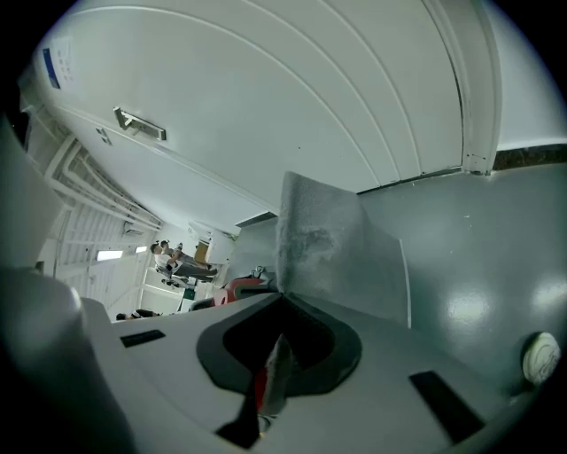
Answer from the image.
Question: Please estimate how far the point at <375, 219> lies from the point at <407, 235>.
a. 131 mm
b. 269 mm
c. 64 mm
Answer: a. 131 mm

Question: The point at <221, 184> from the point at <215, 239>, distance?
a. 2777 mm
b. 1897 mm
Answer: b. 1897 mm

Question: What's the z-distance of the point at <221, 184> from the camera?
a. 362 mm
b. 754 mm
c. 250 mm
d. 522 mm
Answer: b. 754 mm

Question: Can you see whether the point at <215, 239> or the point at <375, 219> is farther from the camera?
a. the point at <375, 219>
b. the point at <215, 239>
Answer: b. the point at <215, 239>

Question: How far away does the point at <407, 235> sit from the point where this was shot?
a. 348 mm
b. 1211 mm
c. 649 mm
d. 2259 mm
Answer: a. 348 mm

